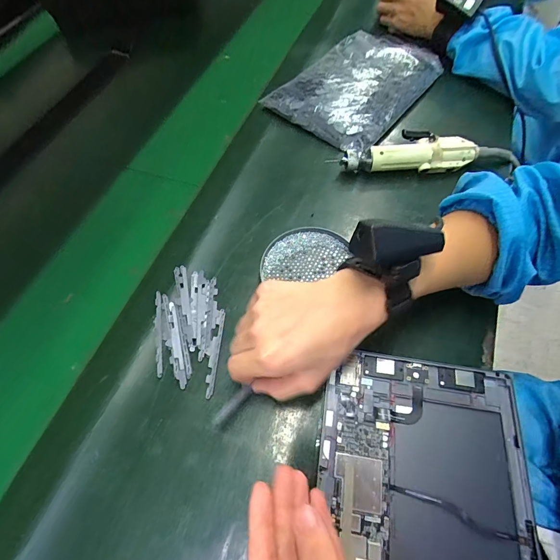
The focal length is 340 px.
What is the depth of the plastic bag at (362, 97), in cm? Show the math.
Edges: (259, 103), (442, 68)
Actual size: about 29.8 cm
Size in the image = sqrt((442 - 259)^2 + (103 - 68)^2) = 186 px
Distance = focal length * actual size / size in the image = 340 * 29.8 / 186 = 54.5 cm
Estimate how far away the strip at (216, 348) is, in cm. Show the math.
Edges: (221, 309), (207, 399)
Actual size: about 9.6 cm
Size in the image = sqrt((221 - 207)^2 + (399 - 309)^2) = 91 px
Distance = focal length * actual size / size in the image = 340 * 9.6 / 91 = 35.9 cm
